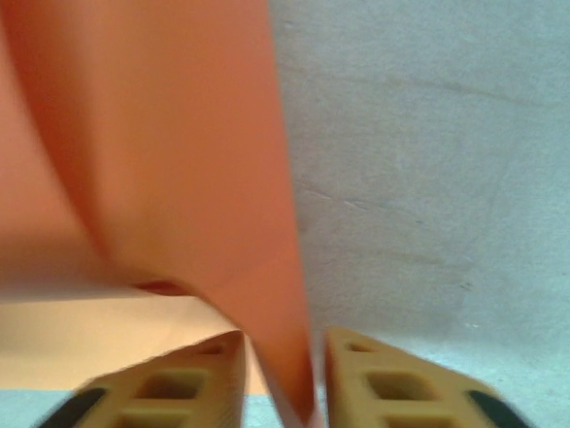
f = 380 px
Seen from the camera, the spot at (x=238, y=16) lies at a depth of 9.0 centimeters.
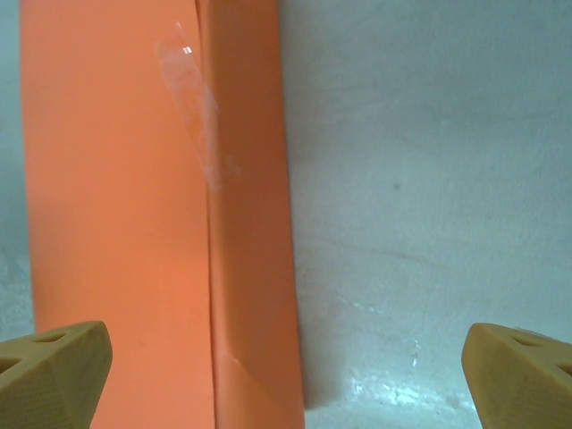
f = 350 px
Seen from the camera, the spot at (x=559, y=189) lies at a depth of 15.0 centimeters.
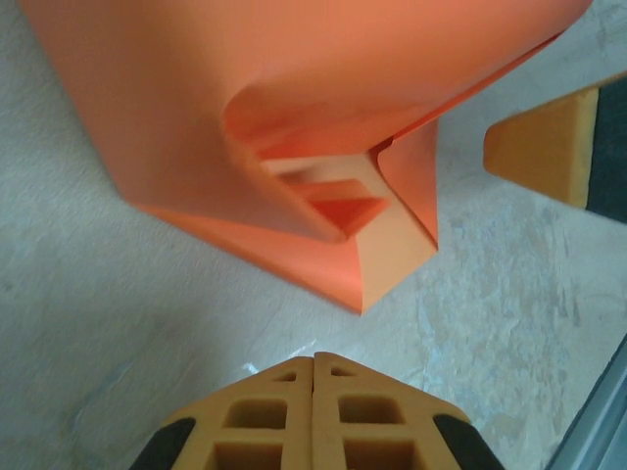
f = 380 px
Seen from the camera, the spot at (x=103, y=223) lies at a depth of 10.1 centimeters.
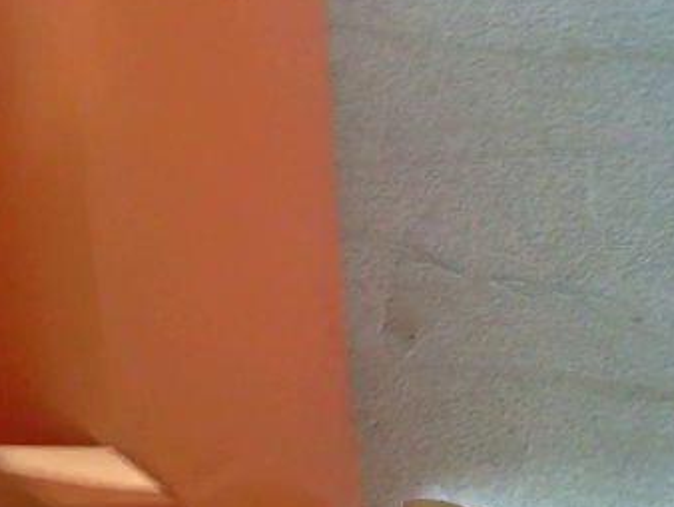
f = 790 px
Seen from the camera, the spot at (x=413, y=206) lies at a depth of 11.1 centimeters.
